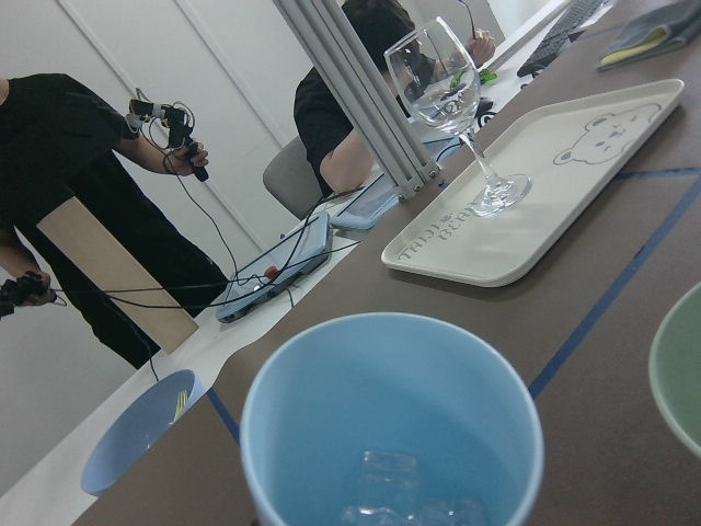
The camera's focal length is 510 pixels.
The camera is separated from point (291, 151) by 1.70 m.
From point (116, 133) to point (457, 289) it is 0.92 m.
In this image, the depth of point (168, 424) is roughly 0.76 m.
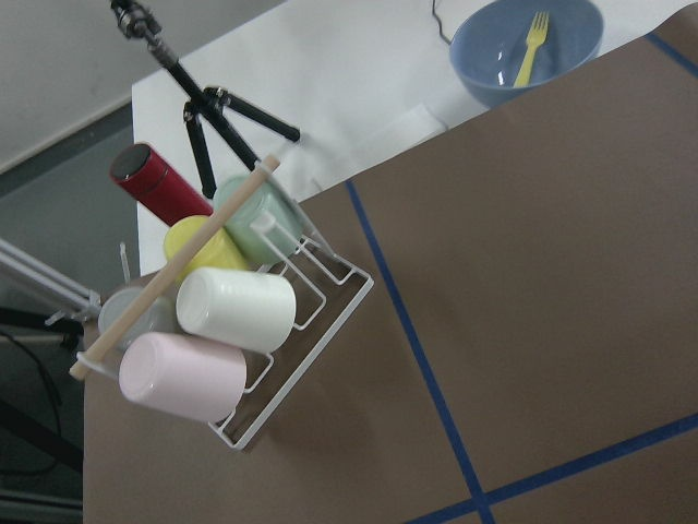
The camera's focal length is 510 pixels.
The camera is separated from point (137, 121) by 1.08 m.
From point (586, 405) to point (401, 137) it is 0.50 m.
In this image, the depth of point (298, 481) is roughly 0.47 m.
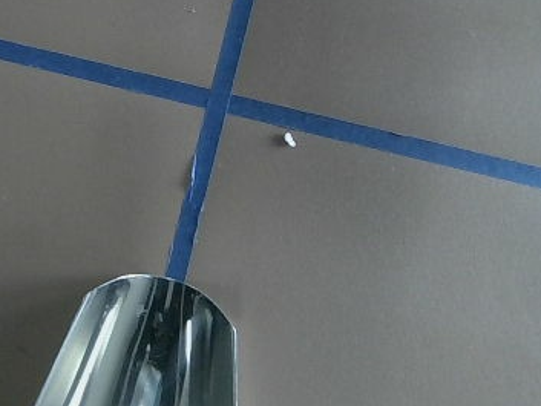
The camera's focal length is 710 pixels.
The camera is separated from point (420, 340) by 0.35 m.
From point (216, 173) to point (318, 241) it is 0.06 m.
In this image, the depth of point (318, 241) is roughly 0.35 m.
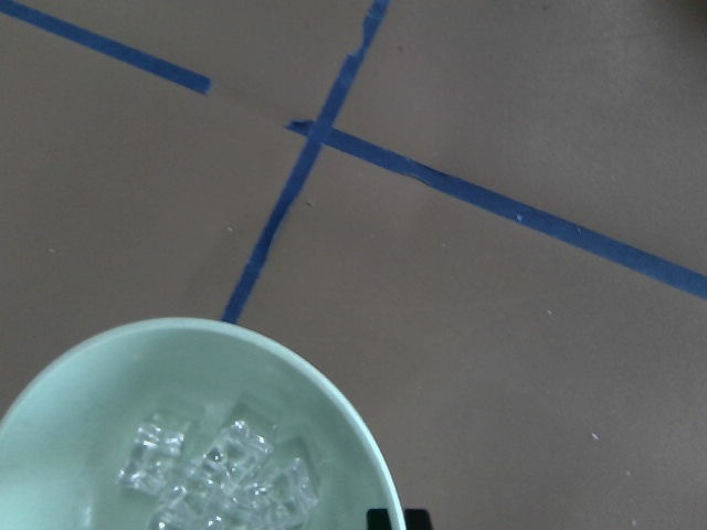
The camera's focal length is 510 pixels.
The camera is separated from point (521, 325) by 0.23 m.
From point (257, 244) to point (13, 130) it is 0.17 m.
In this image, the depth of point (161, 456) is roughly 0.20 m.
